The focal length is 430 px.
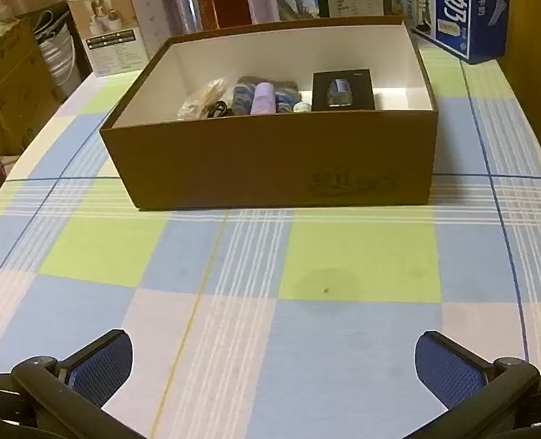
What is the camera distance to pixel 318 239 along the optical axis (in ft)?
1.41

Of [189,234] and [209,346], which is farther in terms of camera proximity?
[189,234]

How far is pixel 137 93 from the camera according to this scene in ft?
1.64

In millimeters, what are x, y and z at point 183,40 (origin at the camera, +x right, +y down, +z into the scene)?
(-127, -261, 584)

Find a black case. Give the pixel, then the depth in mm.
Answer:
[343,91], 526 mm

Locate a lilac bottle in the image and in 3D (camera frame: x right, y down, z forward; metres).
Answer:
[262, 98], at (-0.010, -0.159, 0.555)

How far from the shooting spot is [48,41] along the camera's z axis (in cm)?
140.7

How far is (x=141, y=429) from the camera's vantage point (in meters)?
0.31

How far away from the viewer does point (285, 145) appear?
406 millimetres

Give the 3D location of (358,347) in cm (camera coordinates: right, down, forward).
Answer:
(7.2, 10.4, 33.8)

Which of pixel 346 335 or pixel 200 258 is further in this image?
pixel 200 258

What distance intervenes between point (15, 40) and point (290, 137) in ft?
4.33

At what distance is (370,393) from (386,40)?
0.45 metres

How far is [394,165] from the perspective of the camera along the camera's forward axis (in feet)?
1.33

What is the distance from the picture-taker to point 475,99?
0.55 meters

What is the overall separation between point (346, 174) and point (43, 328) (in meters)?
0.35

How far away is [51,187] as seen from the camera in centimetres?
57.7

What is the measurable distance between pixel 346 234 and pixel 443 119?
239 mm

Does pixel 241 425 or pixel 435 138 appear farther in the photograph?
pixel 435 138

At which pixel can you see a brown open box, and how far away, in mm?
(276, 161), 420 mm
